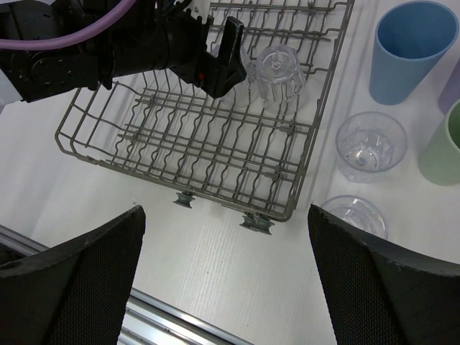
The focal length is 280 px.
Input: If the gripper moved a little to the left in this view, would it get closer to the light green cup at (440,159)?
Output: no
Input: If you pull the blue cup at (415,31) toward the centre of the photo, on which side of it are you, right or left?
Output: left
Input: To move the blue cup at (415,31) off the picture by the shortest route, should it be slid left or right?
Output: right
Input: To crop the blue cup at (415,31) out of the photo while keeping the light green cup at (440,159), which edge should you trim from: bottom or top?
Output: top
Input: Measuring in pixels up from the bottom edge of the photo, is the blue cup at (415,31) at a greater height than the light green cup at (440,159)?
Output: yes
